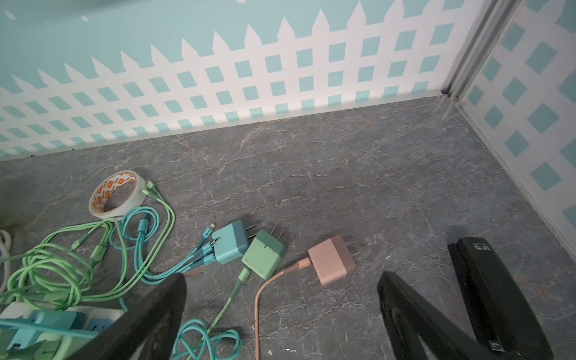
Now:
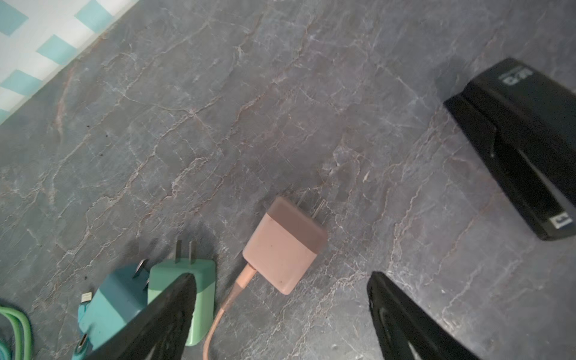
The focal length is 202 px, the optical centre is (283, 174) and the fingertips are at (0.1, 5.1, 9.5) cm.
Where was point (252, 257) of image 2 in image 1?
[313, 254]
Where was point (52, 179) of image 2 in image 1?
[225, 164]
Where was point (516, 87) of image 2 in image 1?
[479, 251]
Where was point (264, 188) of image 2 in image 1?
[329, 230]
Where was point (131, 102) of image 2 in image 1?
[281, 153]
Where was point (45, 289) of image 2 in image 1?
[191, 210]
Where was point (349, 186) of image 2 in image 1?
[376, 256]
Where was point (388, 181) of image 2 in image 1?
[399, 266]
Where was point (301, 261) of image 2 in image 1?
[339, 271]
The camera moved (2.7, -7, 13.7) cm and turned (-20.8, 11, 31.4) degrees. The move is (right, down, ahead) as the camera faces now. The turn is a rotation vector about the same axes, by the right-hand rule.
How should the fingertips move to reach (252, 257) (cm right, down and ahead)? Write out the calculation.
In image 1: (313, 254)
Lens distortion: small
Without the rotation = (313, 254) rotated by (20.8, -11, -31.4) degrees = (290, 164)
Shift in y = 164 - 257 = -93 px
Pixels from centre = 164 - 174 = -10 px
Depth = (focal length * move down - pixels from centre * move ahead) / shift = (202 * (-7) - (-10) * 13.7) / (-93) = (-1414 - (-137)) / (-93) = -1277 / (-93) = 13.7 cm
Right of the camera ≈ -2.1 cm
Down from the camera ≈ 5.3 cm
From the fingertips = (right, down, depth) - fingertips = (-2.1, 5.3, 13.7) - (0.1, 5.1, 9.5) = (-2.2, 0.2, 4.2) cm
Would the fingertips close on that exact spot? no
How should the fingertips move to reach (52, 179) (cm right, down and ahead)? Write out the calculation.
In image 1: (225, 164)
Lens distortion: small
Without the rotation = (225, 164) rotated by (20.8, -11, -31.4) degrees = (159, 135)
Shift in x = 159 - 52 = 107 px
Pixels from centre = 159 - 283 = -124 px
Depth = (focal length * move right - pixels from centre * move ahead) / shift = (202 * 2.7 - (-124) * 13.7) / 107 = (545.4 - (-1698.8)) / 107 = 2244.2 / 107 = 21.0 cm
Right of the camera ≈ -24.2 cm
Down from the camera ≈ 0.6 cm
From the fingertips = (right, down, depth) - fingertips = (-24.2, 0.6, 21.0) - (0.1, 5.1, 9.5) = (-24.3, -4.5, 11.5) cm
Would the fingertips close on that exact spot? no
